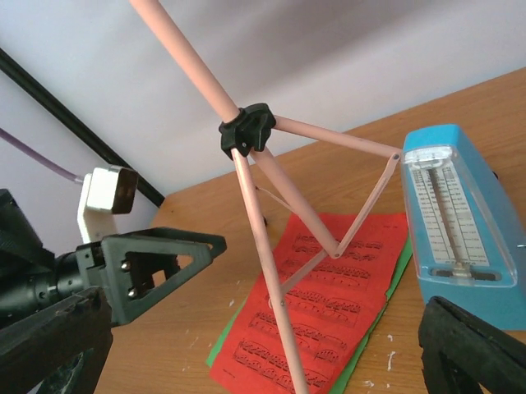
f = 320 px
Q1. Which would survive longer if the image were gradually cropped from the left: the metronome or the red paper sheet-music page at (x=339, y=300)?
A1. the metronome

Q2. Using only one horizontal arrow key, which one, right or left, walks a crosshair from the metronome onto the green page at (x=349, y=368)?
A2. left

Q3. Switching sharp focus from the red paper sheet-music page at (x=339, y=300) to the metronome, should the focus distance move nearer or farther?
A3. nearer

Q4. If you rotated this photo by 180 degrees, would the red paper sheet-music page at (x=339, y=300) be the higher of the two, compared with the metronome?
A4. yes

Q5. If a robot cleared objects in order of distance from the camera, farthest first, would the red paper sheet-music page at (x=339, y=300) be cleared before the metronome?
A5. yes

Q6. Which side of the green page at (x=349, y=368) do I nudge, left or right, so it ends up farther from the middle of the image?
A6. left

